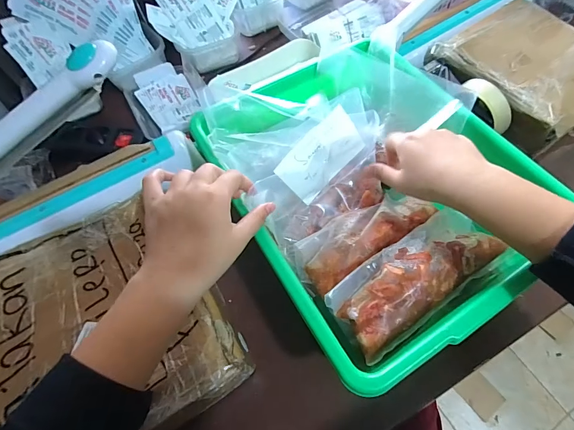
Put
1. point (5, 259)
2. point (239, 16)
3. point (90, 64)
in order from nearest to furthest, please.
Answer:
point (90, 64)
point (5, 259)
point (239, 16)

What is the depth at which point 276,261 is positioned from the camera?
33.7cm

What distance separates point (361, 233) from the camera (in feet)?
1.286

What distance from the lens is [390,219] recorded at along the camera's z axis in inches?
15.84

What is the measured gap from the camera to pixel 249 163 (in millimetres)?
420

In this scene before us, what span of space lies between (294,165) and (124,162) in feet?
0.778

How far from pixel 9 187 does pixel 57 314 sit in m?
0.260

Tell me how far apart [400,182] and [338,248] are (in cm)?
10.4

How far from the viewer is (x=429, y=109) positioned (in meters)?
0.420

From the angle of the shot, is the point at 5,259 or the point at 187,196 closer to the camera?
the point at 187,196

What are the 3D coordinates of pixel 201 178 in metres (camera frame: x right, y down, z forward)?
(-0.078, -0.035, 0.329)

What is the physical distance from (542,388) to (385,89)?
1053 millimetres

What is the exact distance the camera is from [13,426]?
0.808 feet

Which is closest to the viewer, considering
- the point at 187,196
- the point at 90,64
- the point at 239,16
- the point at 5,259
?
the point at 187,196

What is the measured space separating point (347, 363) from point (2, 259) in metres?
0.403

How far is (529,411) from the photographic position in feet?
3.039

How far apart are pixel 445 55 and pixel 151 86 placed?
0.503 m

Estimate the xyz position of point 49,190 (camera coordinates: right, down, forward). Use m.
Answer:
(-0.296, -0.031, 0.462)

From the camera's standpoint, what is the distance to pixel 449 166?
0.294 metres

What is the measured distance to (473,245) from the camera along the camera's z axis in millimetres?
344

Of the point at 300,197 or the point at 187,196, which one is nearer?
the point at 187,196

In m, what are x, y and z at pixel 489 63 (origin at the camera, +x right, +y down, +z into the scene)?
(0.316, -0.236, 0.501)
